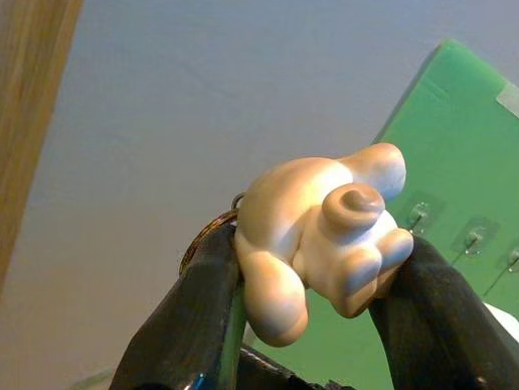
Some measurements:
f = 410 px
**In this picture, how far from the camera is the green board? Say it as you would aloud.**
eighteen inches

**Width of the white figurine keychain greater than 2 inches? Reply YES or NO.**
NO

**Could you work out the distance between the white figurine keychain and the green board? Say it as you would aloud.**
seventeen inches

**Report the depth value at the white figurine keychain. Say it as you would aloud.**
three inches

